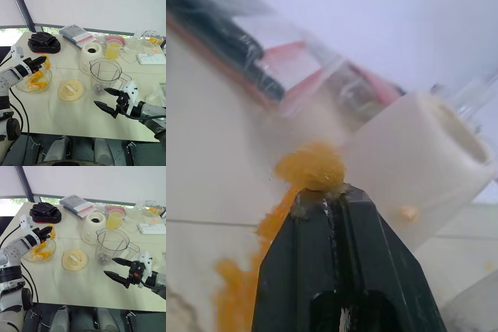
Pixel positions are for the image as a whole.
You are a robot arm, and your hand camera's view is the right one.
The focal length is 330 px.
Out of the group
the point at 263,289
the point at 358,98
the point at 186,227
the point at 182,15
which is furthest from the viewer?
the point at 358,98

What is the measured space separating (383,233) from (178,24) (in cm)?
41.9

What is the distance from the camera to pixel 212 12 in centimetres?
36.0

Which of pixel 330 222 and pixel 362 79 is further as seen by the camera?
pixel 362 79

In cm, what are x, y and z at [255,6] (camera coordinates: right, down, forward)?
(-10.8, -22.3, 44.2)

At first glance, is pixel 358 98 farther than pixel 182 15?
Yes

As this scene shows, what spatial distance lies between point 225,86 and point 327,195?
0.343 m

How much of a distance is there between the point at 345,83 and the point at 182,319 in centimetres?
43.3

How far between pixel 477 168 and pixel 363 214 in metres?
0.227

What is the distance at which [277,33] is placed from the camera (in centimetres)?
42.7

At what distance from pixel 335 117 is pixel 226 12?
22.0 centimetres

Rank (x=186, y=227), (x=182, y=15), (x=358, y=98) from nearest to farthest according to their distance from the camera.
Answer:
(x=186, y=227) → (x=182, y=15) → (x=358, y=98)

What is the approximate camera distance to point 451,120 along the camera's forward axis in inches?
13.07

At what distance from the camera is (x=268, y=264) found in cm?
6.4

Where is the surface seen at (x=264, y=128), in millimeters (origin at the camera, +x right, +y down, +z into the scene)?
(-82, -46, 382)

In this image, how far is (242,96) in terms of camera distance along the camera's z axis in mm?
396

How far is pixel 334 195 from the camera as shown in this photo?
0.084 m

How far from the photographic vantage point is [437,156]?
0.270 meters

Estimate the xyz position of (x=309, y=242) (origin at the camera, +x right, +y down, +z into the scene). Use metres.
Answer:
(-0.005, 0.016, 0.067)

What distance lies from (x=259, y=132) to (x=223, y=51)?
0.374 feet

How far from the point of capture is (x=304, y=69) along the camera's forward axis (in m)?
0.455

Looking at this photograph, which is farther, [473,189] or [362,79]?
[362,79]

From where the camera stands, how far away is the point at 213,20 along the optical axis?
1.187 feet
